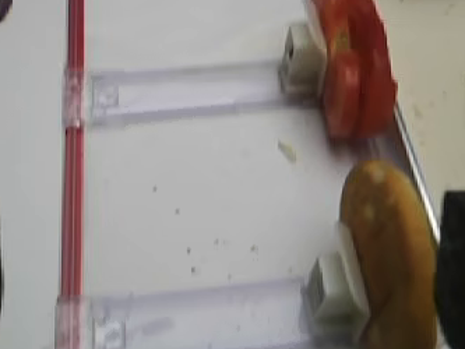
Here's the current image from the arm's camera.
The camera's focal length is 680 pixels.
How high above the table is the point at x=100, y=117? 0.000 m.
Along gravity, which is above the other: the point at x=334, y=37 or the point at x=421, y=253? The point at x=421, y=253.
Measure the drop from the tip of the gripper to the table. 0.225 m.
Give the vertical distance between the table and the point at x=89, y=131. 0.000 m.
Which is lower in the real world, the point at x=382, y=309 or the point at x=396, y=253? The point at x=382, y=309.
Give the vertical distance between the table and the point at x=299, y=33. 0.045 m.
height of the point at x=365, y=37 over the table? 0.061 m.
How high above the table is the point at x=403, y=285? 0.077 m.
